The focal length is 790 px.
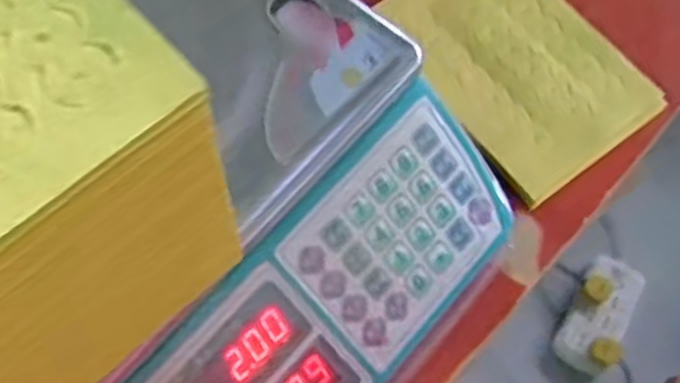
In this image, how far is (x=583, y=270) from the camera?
137.9 cm

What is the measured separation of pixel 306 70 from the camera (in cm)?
39.2

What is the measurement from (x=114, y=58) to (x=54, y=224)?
0.053 m

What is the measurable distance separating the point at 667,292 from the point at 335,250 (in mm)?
1329

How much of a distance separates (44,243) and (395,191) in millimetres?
213

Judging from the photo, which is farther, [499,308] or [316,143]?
[499,308]

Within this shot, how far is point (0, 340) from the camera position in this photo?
0.823 ft

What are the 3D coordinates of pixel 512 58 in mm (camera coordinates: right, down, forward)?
(107, -82, 501)

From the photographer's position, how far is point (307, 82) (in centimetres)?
38.9

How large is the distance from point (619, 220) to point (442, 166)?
123.2cm

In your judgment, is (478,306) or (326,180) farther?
(478,306)

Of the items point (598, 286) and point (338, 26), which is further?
point (598, 286)

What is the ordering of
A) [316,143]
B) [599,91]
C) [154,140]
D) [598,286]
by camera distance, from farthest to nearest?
[598,286]
[599,91]
[316,143]
[154,140]

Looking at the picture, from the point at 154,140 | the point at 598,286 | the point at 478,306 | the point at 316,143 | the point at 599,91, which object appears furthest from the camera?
the point at 598,286

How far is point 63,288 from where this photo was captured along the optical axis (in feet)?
0.862

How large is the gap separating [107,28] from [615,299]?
127.5 cm

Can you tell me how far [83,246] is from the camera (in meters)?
0.252

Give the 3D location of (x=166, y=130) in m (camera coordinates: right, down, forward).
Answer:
(-0.052, -0.018, 0.238)

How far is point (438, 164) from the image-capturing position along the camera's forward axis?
42.2cm

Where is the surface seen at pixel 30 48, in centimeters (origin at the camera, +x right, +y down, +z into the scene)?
(-9.5, -4.3, 24.1)

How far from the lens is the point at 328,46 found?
39.7 cm

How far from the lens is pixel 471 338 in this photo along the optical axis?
0.451m

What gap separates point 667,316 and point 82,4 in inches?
59.94
